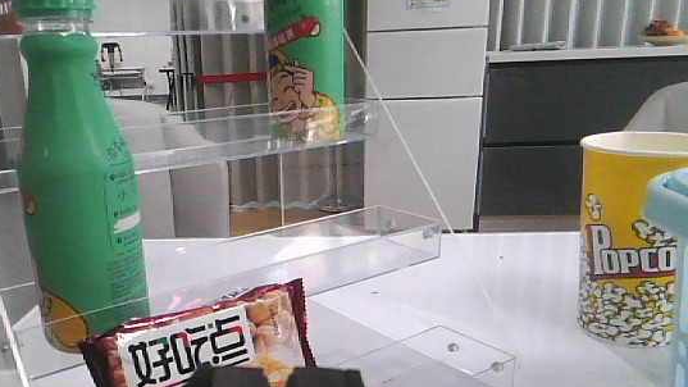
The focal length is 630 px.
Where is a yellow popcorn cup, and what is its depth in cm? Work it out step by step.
Position in the image: (624, 246)
Edges: (631, 343), (635, 131)
Span in pixels = sqrt((635 - 631)^2 + (343 - 131)^2) = 212 px
Real span ≈ 19.7 cm
Distance from the camera = focal length * real span / span in pixels = 630 * 19.7 / 212 = 58.5 cm
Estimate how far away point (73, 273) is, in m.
0.361
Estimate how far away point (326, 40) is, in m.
0.501
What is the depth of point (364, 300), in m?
0.700
